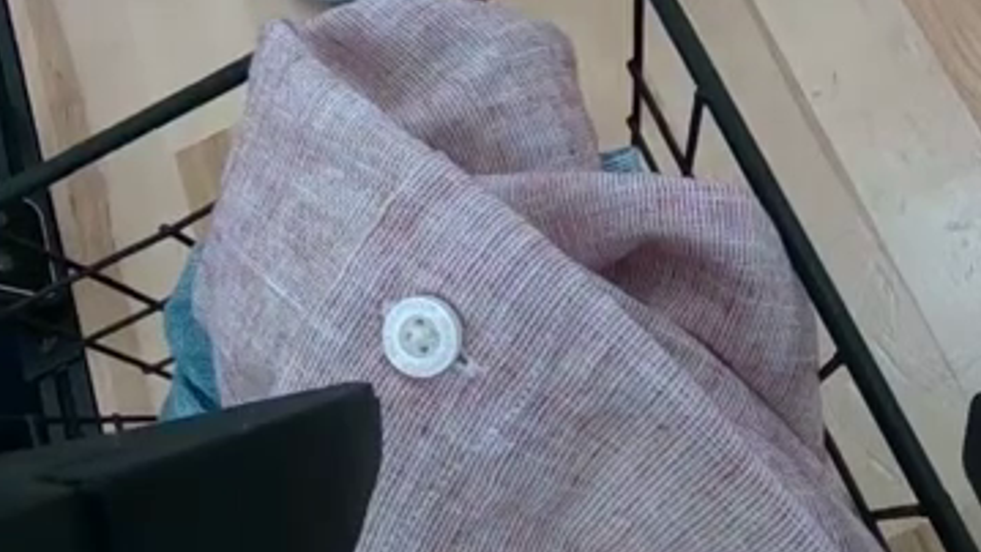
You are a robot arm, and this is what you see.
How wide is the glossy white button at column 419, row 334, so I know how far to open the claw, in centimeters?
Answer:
Approximately 1.3 centimeters.
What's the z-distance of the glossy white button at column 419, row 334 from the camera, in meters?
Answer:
Approximately 0.142 meters.
